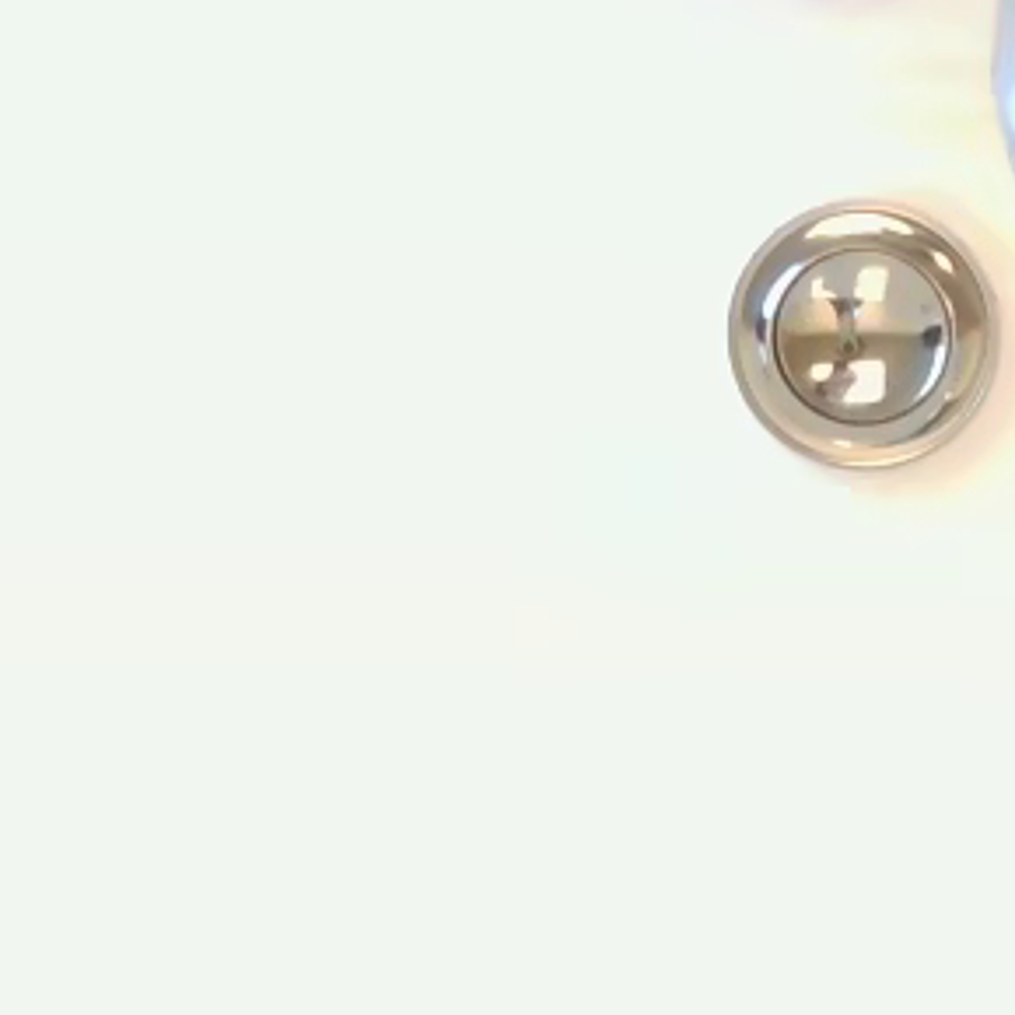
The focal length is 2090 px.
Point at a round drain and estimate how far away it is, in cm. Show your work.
Location: (866, 334)
Edges: (771, 244), (957, 430)
Apparent span = √((957 - 771)² + (430 - 244)²) = 263 px
Real span ≈ 5.7 cm
Depth = focal length × real span / apparent span = 2090 × 5.7 / 263 = 45.3 cm
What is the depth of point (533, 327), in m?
0.455
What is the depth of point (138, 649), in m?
0.452
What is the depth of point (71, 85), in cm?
45.9
